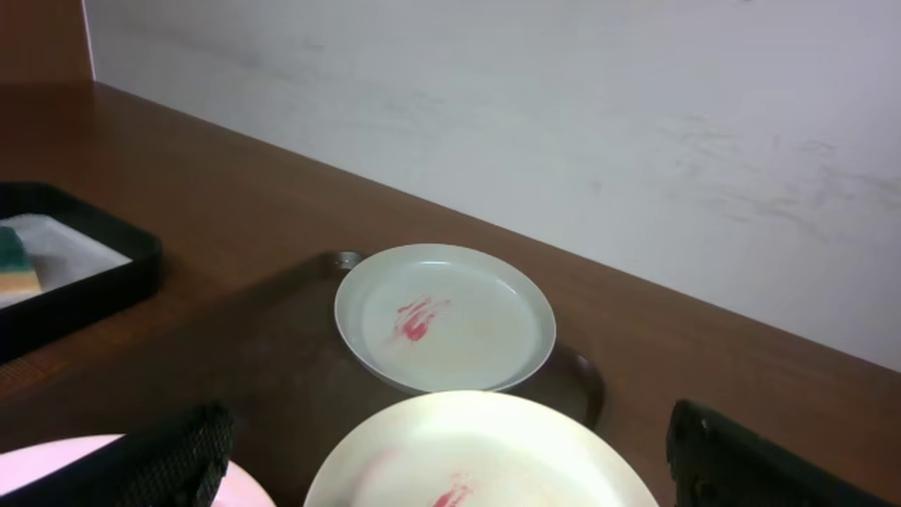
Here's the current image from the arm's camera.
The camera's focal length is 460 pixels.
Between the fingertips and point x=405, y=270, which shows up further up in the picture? point x=405, y=270
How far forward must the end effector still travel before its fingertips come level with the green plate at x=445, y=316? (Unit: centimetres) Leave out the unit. 29.7
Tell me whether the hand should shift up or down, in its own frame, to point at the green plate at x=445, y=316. down
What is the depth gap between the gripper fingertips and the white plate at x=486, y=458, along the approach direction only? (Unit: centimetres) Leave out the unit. 14.8
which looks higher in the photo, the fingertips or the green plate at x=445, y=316 the green plate at x=445, y=316
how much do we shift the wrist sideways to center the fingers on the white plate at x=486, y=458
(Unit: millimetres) right 26
